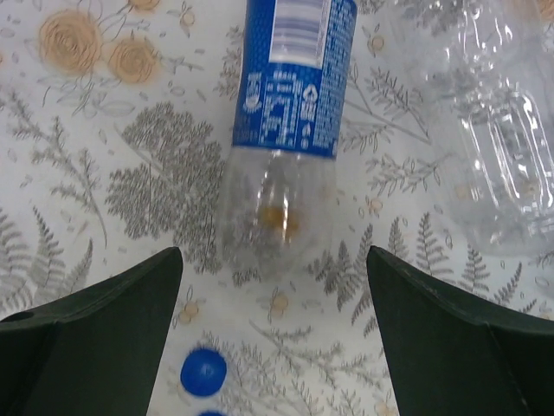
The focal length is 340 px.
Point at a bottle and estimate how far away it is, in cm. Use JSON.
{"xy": [278, 186], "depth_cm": 22.0}
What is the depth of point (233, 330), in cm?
23.3
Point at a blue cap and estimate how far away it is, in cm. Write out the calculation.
Location: (204, 366)
Endpoints: (196, 395), (211, 349)
Apparent size = sqrt((211 - 196)**2 + (395 - 349)**2) = 48 px
Actual size ~ 3.2 cm
Depth = focal length * actual size / apparent size = 340 * 3.2 / 48 = 22.7 cm
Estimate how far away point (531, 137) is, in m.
0.212
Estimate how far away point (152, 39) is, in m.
0.210
